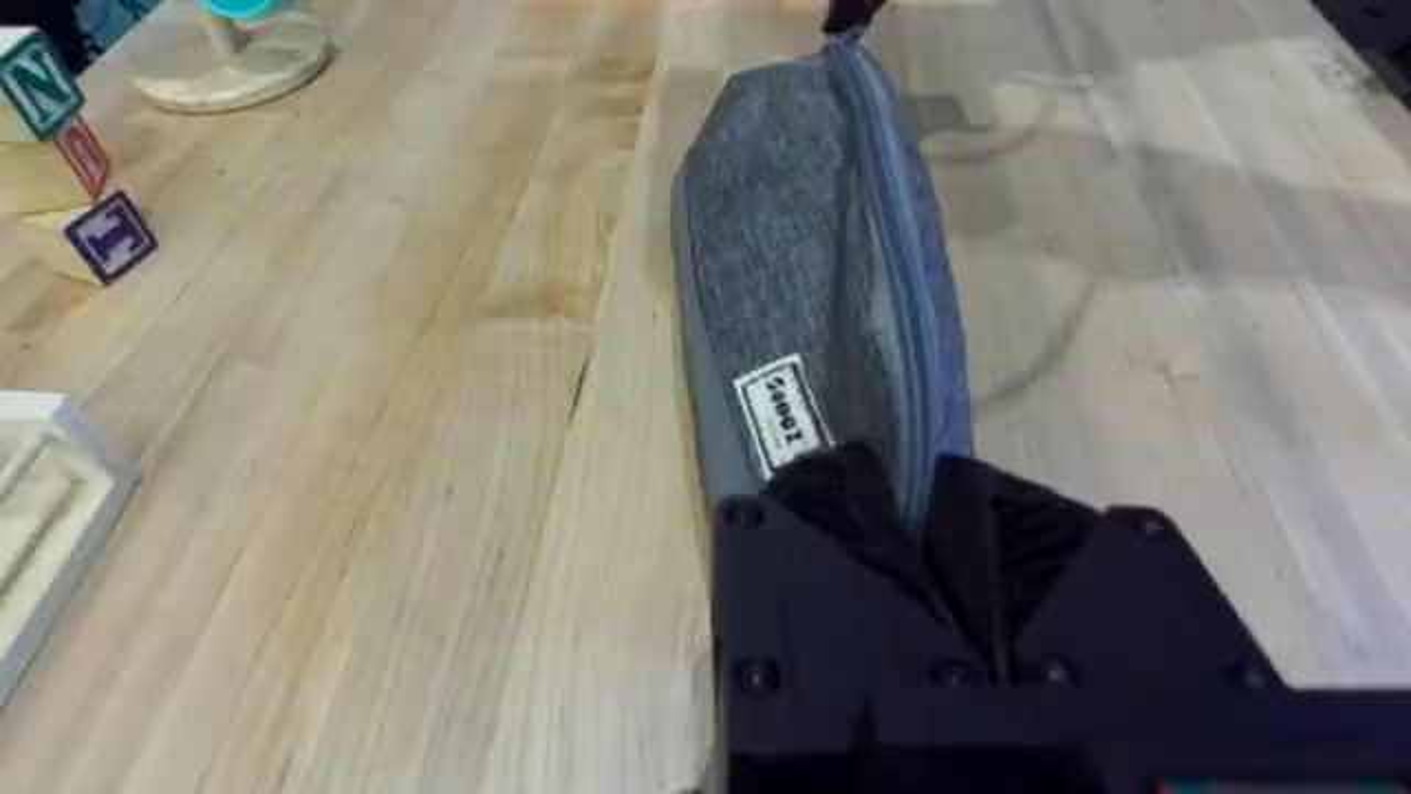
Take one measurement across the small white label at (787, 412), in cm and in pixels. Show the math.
Real size ≈ 1.7 cm
Endpoints: (751, 425), (814, 404)
Apparent size = √((814 − 751)² + (425 − 404)²) = 66 px
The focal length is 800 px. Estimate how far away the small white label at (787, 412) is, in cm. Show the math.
Distance = focal length × real size / apparent size = 800 × 1.7 / 66 = 20.6 cm
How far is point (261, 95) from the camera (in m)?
0.417
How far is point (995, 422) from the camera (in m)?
0.275
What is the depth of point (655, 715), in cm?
21.3
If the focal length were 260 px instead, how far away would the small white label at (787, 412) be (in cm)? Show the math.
Distance = focal length × real size / apparent size = 260 × 1.7 / 66 = 6.7 cm
